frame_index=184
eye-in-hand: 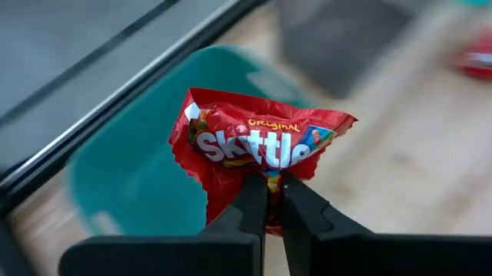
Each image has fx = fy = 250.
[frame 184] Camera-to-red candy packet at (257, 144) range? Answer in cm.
about 9.1cm

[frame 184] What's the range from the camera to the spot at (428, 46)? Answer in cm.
about 31.8cm

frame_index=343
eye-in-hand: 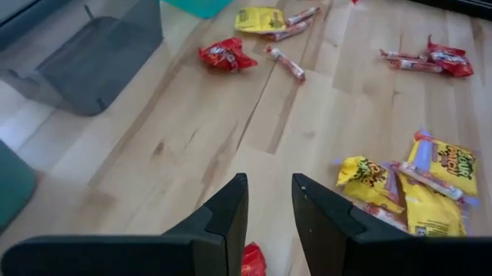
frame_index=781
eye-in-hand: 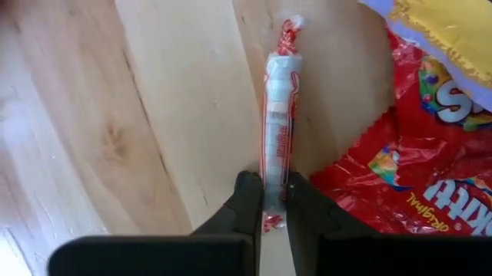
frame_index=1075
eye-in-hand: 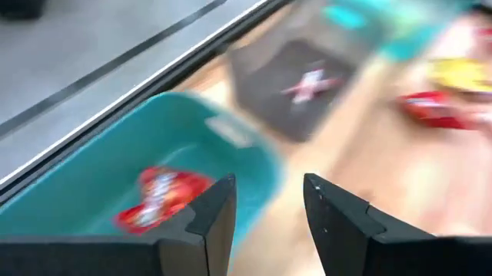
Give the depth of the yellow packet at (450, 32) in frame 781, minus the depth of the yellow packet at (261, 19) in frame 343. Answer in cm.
-32.8cm

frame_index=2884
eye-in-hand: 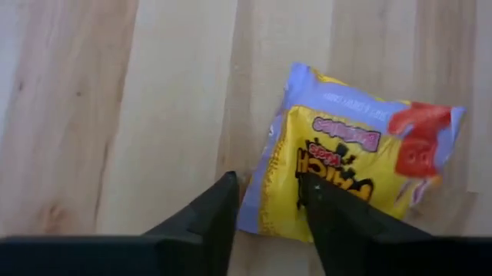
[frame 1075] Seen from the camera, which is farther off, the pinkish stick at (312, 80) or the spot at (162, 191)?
the pinkish stick at (312, 80)

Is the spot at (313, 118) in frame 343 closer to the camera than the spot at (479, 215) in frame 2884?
no

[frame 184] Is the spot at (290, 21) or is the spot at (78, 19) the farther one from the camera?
the spot at (78, 19)

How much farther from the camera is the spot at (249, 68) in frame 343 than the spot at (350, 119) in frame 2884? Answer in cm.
27.5cm

